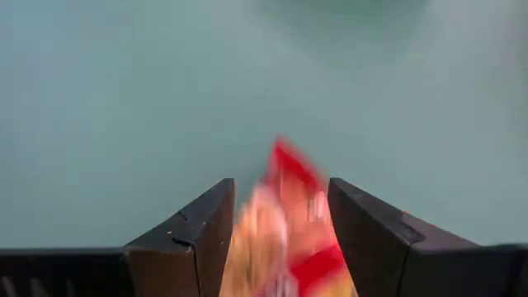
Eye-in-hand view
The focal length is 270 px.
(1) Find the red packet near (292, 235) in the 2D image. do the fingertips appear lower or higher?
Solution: higher
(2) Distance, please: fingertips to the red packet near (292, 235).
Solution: 44mm
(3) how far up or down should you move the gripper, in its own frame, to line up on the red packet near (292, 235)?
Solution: down 38mm
